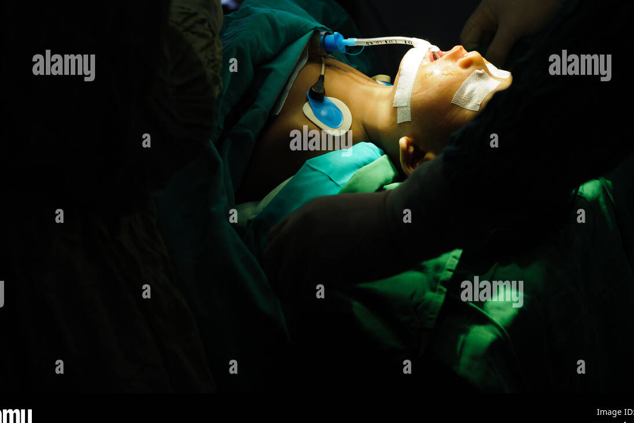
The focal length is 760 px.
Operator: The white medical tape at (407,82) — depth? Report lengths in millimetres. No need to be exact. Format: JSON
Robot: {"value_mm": 834}
